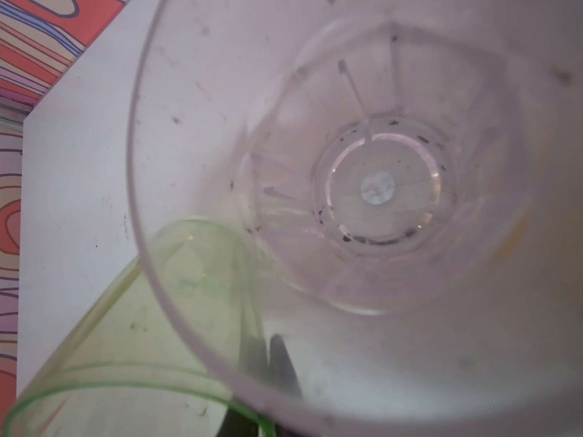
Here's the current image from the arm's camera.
Please compare the spot at (1, 284) and the spot at (90, 144) and say which is nearer to the camera.
the spot at (90, 144)

Tell me the distance from the viewpoint to the spot at (108, 253). Round it.
22cm

quick check: the spot at (400, 199) or the spot at (78, 151) closer to cam?
the spot at (400, 199)

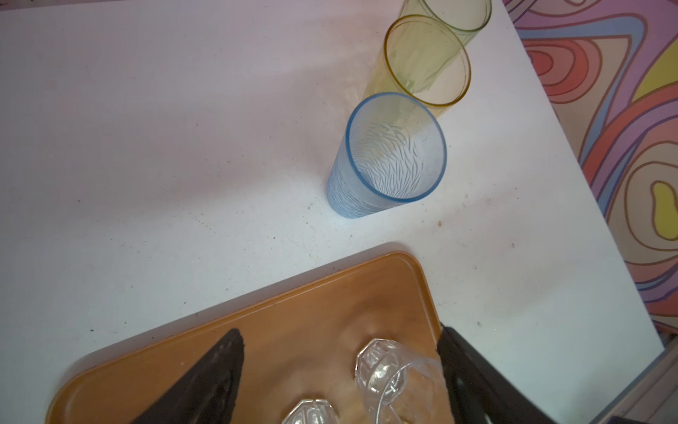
Please compare the spot at (566, 389) and the spot at (535, 119) and say which is nearer to the camera.
the spot at (566, 389)

Tell me the distance from the viewpoint to the spot at (426, 207). Round it.
33cm

